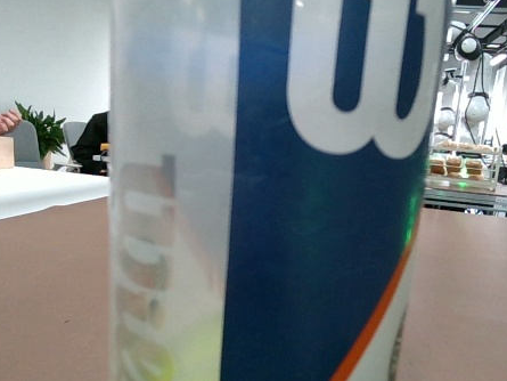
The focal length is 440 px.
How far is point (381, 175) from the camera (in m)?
0.08
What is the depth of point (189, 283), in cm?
7.8
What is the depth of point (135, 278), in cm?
8.2
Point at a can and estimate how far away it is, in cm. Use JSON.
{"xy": [275, 72], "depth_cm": 6.8}
